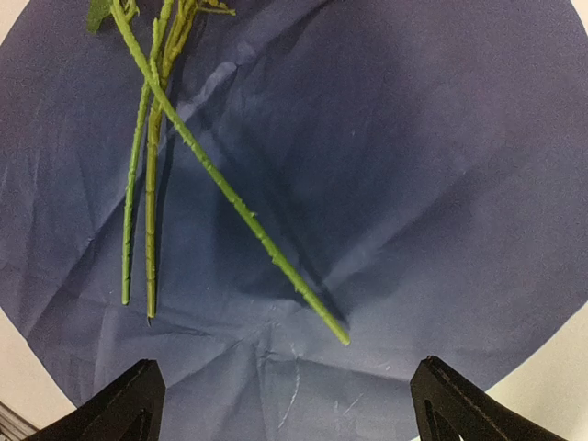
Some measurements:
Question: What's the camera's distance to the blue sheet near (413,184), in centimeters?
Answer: 16.3

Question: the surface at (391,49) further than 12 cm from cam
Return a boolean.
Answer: True

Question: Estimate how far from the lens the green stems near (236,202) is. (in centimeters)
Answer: 18.1

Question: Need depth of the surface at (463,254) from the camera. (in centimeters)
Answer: 16.3

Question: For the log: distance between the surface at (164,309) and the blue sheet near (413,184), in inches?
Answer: 6.9

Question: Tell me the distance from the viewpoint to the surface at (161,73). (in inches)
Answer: 6.9

